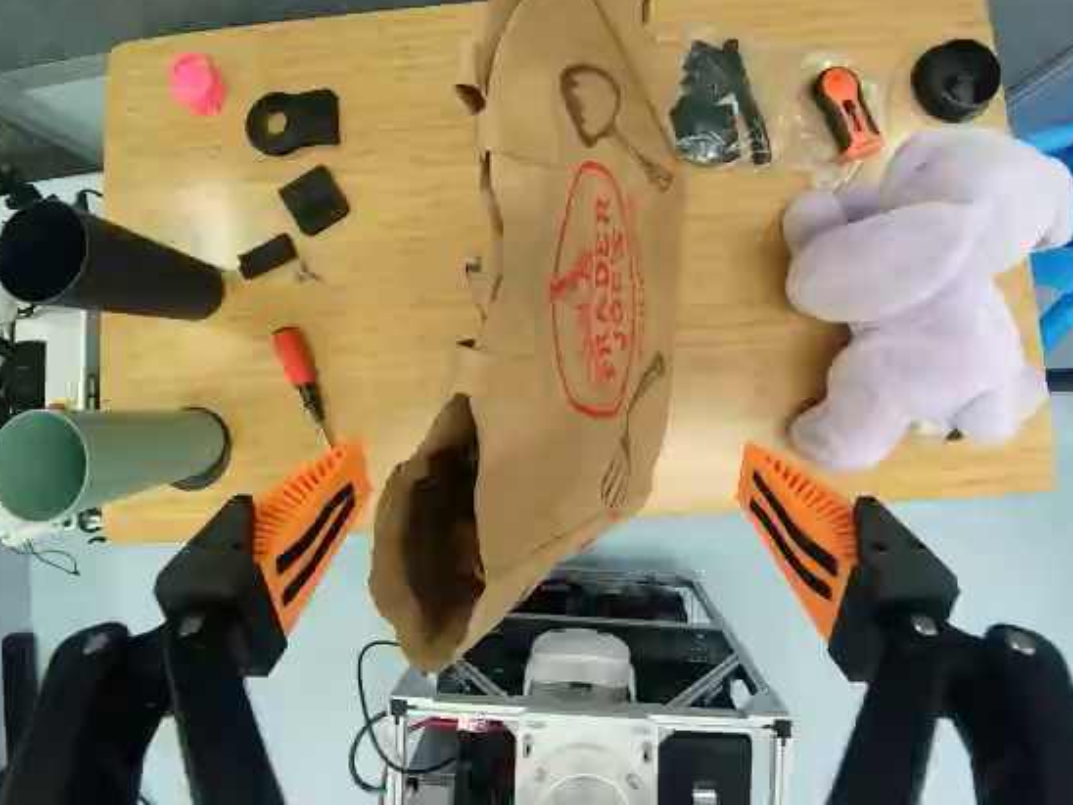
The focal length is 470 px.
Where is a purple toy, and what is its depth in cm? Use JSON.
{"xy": [936, 284], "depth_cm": 35.6}
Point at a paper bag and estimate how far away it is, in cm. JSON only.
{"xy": [564, 316], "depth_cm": 28.9}
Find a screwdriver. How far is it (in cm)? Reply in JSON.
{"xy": [304, 378], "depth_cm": 51.0}
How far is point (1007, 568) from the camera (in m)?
1.110
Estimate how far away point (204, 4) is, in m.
0.557
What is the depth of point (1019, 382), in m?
0.386
